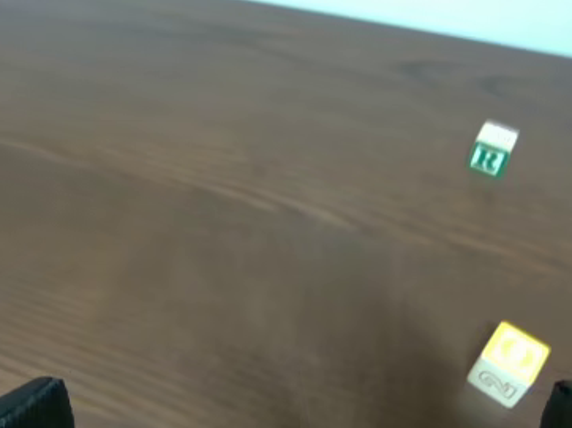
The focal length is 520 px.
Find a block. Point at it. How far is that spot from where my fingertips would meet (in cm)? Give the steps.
Where the fingertips would meet: at (297, 406), depth ≈ 9.5 cm
Block: at (514, 356), depth ≈ 28.8 cm
Forward = object depth - fingertip depth = 28.8 - 9.5 = 19.3 cm
Right of the fingertips ≈ 12.0 cm
Down from the fingertips ≈ 4.0 cm
Straight-line distance = sqrt(forward^2 + right^2 + down^2) = sqrt(19.3^2 + 12.0^2 + 4.0^2) = 23.1 cm
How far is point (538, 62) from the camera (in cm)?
57.9
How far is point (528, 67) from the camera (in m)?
0.570
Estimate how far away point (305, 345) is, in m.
0.320
